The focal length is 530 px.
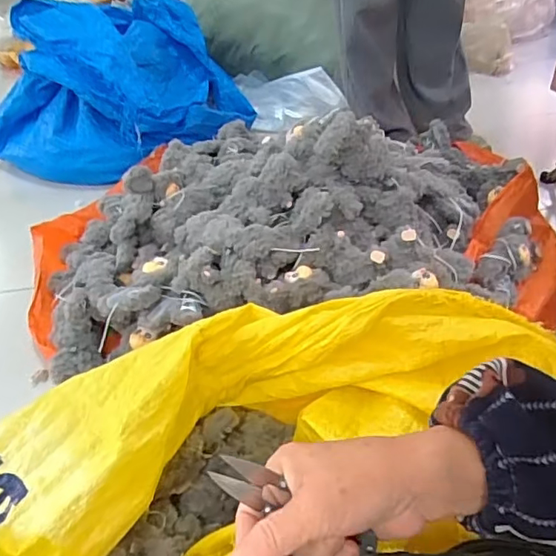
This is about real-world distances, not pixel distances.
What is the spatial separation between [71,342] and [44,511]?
1.842 ft

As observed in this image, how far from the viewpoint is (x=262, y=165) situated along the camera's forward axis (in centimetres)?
104.4

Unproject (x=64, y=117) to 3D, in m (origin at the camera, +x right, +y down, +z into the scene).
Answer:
(-0.650, -0.488, 1.599)

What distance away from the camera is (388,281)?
901 millimetres

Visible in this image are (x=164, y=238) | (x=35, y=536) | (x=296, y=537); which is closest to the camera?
(x=296, y=537)

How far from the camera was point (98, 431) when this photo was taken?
1.969 feet

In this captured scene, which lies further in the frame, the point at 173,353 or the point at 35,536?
the point at 173,353

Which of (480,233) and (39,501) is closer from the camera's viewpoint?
(39,501)

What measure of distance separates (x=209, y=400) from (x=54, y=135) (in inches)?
50.25

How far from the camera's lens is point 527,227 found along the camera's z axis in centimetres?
108.6

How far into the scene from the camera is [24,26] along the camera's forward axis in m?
1.623

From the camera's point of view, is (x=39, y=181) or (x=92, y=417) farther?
(x=39, y=181)

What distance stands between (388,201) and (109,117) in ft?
3.206

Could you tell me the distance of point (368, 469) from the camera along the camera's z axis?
0.922 feet

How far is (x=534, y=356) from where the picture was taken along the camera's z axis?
1.548ft

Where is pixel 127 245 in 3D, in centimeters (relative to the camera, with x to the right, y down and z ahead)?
(-31.2, -6.7, 110.0)

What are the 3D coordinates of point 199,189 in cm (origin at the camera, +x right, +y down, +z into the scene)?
(-16.6, -18.7, 111.1)

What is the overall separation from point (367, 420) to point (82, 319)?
0.657 m

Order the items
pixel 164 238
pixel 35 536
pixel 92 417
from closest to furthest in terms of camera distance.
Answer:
pixel 35 536
pixel 92 417
pixel 164 238

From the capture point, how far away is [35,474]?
59.1 centimetres

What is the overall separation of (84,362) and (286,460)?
0.819 metres

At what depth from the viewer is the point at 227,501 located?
2.492 ft

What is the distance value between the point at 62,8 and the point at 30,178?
1.818ft
